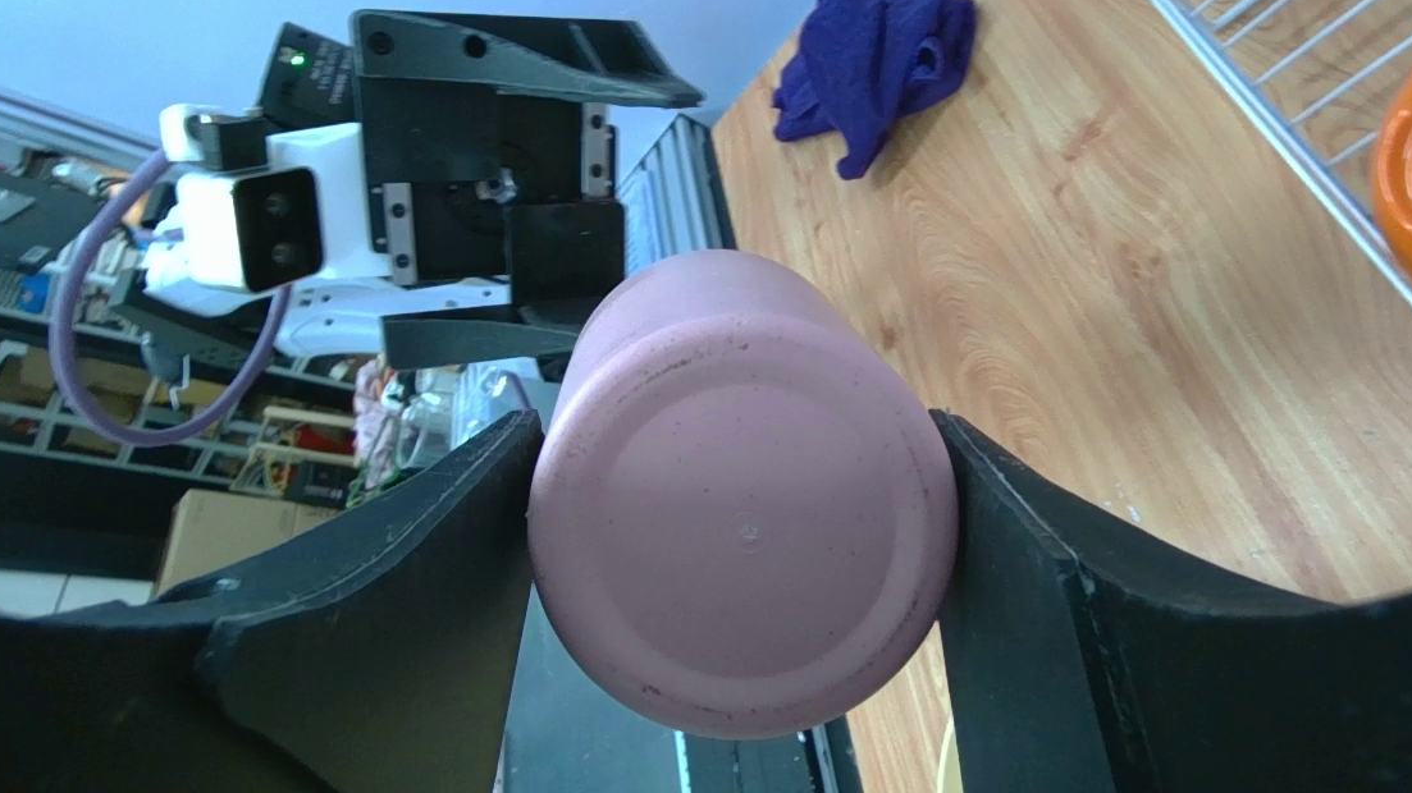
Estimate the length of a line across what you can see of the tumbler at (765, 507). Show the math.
Real size ≈ 5.9 cm
Opposite edges: (545, 439), (952, 566)
Size in pixels = √((952 - 545)² + (566 - 439)²) = 426 px
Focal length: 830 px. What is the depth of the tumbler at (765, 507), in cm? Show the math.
Depth = focal length × real size / size in pixels = 830 × 5.9 / 426 = 11.5 cm
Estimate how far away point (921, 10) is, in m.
0.548
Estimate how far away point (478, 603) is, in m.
0.106
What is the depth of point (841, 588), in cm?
11.5
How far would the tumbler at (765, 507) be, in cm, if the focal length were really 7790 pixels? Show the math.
Depth = focal length × real size / size in pixels = 7790 × 5.9 / 426 = 107.9 cm
